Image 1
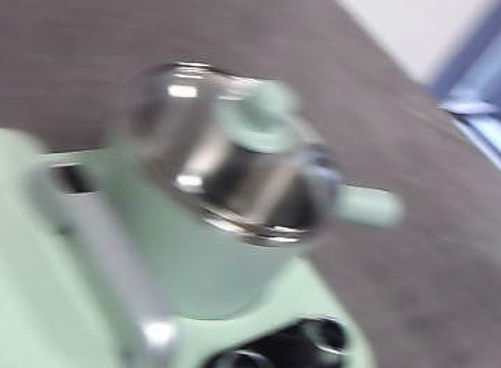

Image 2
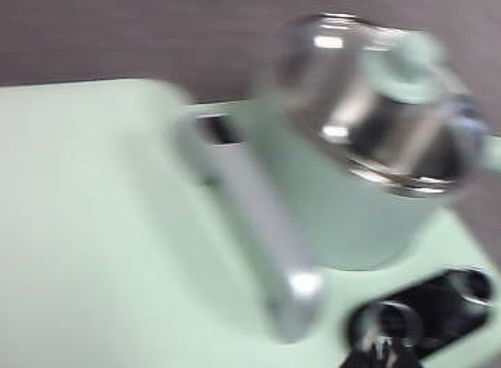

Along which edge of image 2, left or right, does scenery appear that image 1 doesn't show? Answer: left
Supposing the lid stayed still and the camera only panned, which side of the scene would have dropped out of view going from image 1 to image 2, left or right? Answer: right
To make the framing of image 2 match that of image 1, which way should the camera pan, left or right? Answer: right
